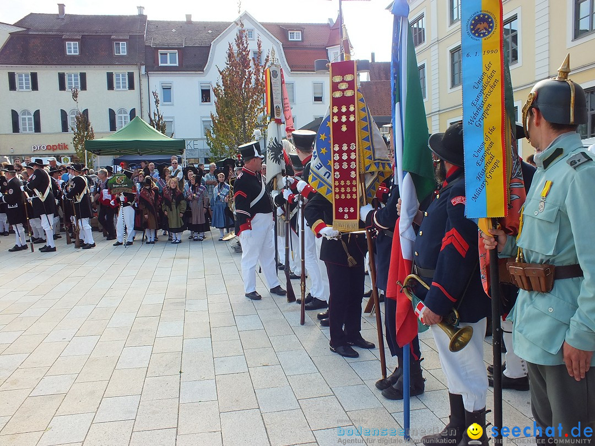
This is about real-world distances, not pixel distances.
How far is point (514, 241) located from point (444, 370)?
3.31 feet

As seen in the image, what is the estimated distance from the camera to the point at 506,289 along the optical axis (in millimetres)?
2756

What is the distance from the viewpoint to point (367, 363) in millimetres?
4312

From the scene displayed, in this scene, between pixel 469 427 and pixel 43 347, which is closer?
pixel 469 427

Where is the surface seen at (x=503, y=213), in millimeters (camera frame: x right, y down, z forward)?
(947, -42, 2174)

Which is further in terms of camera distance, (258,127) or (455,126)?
(258,127)

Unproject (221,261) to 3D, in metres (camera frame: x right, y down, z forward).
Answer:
(-1.56, 0.80, 9.75)

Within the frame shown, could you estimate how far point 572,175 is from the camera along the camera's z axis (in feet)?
6.30

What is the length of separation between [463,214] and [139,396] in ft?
9.43

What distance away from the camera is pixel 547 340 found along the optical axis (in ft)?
6.57

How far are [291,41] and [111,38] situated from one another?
15.5 metres

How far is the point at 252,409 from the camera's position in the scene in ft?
11.4

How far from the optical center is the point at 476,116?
2.22 m

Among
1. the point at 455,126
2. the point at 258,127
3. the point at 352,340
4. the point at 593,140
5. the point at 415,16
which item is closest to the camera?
the point at 455,126

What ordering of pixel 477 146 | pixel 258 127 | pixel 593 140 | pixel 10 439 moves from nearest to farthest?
pixel 477 146, pixel 10 439, pixel 593 140, pixel 258 127

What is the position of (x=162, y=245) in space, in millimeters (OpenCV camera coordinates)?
(-3599, 596, 12625)

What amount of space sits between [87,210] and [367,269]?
7803mm

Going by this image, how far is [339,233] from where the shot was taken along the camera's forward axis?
173 inches

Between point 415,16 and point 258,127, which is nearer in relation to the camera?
point 258,127

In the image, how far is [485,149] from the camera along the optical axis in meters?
2.23

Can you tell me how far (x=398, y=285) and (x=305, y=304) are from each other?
10.9 feet

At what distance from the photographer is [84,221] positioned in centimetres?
1209

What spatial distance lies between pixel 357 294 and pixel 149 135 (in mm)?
12043
